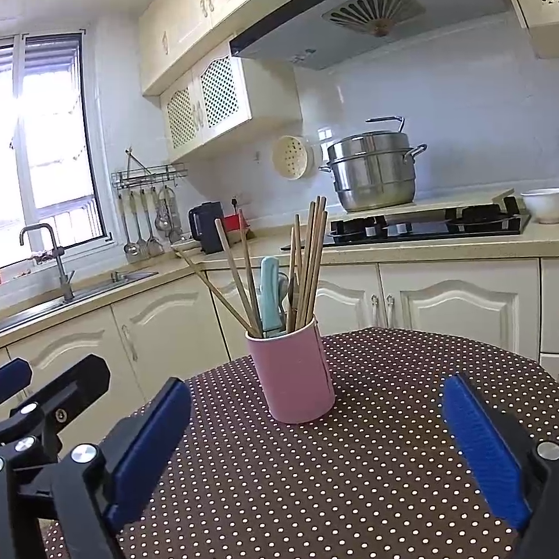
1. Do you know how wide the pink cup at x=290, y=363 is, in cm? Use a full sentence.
The span of the pink cup at x=290, y=363 from edge to edge is 7.7 cm.
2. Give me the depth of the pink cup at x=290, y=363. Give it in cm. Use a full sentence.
From where the picture was taken, the pink cup at x=290, y=363 is about 36.8 cm away.
